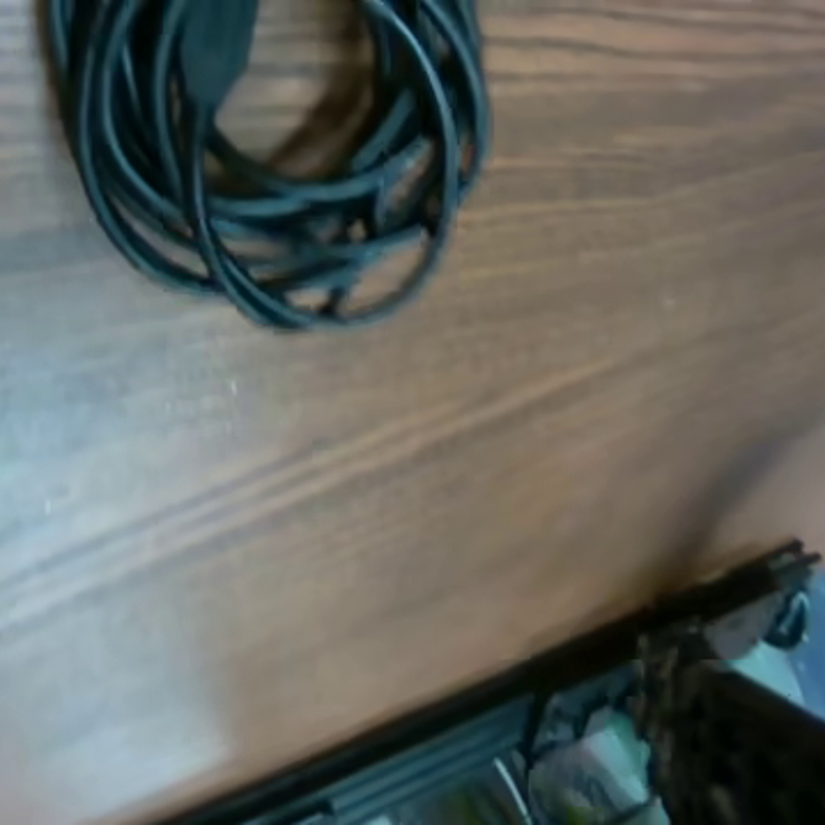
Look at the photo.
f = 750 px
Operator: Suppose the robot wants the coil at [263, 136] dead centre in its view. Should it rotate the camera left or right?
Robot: left
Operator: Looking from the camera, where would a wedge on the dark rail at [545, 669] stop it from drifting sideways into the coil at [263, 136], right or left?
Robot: left
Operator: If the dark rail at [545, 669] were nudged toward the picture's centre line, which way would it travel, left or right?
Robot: left
